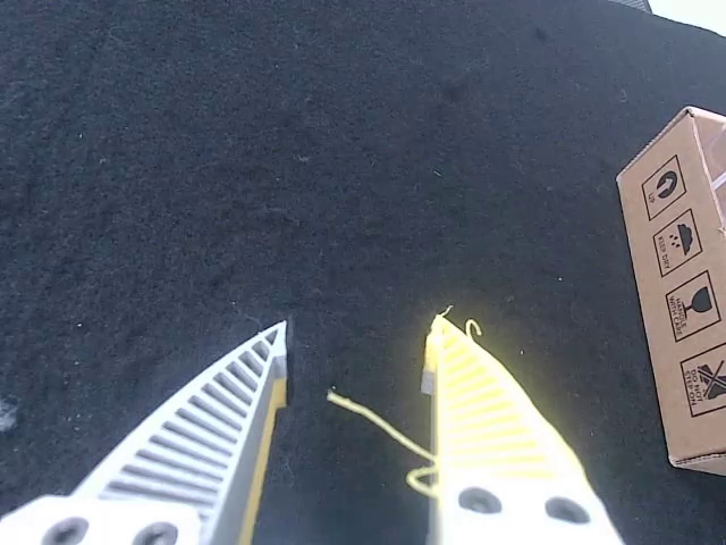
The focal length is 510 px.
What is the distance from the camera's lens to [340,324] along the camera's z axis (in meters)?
0.205

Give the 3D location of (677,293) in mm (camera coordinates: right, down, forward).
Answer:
(140, 12, 222)

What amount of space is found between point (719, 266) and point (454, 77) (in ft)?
0.547

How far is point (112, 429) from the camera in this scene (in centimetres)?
16.8

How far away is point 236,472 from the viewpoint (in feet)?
0.287

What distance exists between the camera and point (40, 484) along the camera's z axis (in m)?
0.156

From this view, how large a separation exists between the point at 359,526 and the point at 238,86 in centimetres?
20.3

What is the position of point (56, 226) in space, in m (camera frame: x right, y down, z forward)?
(-0.113, -0.015, 0.199)

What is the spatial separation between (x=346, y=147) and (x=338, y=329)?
97 millimetres

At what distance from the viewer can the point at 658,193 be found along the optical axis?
245mm

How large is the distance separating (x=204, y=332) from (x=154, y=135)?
9.8 centimetres

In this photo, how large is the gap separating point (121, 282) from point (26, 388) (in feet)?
0.153

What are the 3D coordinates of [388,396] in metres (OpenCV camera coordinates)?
(0.014, 0.049, 0.195)

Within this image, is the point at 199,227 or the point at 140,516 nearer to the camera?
the point at 140,516

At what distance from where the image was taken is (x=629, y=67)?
0.340m

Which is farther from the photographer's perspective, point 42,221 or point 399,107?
point 399,107

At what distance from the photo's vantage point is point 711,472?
8.12 inches

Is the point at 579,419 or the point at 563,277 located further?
the point at 563,277

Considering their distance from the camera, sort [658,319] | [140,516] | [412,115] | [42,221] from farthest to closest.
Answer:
[412,115] → [658,319] → [42,221] → [140,516]

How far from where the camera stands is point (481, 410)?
0.102m

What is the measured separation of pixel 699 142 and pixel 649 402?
115 mm

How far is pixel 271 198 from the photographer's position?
228mm

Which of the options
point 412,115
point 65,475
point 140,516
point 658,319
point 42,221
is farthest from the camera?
point 412,115
